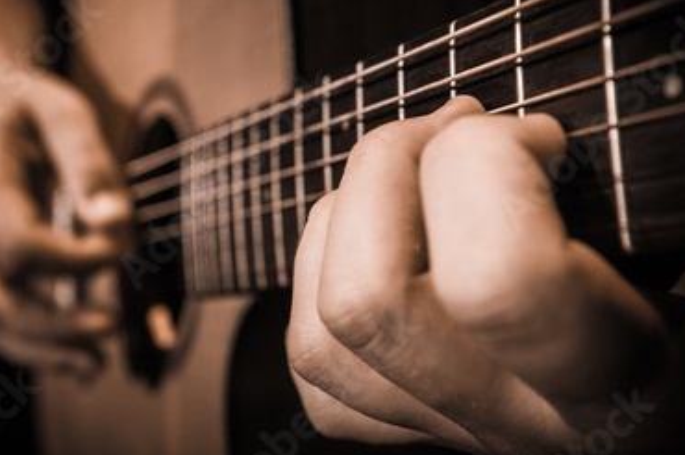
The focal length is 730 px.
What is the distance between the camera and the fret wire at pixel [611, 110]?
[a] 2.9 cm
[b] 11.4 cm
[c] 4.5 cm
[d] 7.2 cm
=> [b] 11.4 cm
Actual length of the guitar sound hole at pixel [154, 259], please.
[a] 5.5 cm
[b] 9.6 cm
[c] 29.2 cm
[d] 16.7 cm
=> [b] 9.6 cm
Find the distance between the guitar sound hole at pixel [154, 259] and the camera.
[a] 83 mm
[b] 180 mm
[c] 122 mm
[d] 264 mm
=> [d] 264 mm
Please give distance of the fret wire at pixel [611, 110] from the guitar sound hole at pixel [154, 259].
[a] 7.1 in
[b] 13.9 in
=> [a] 7.1 in
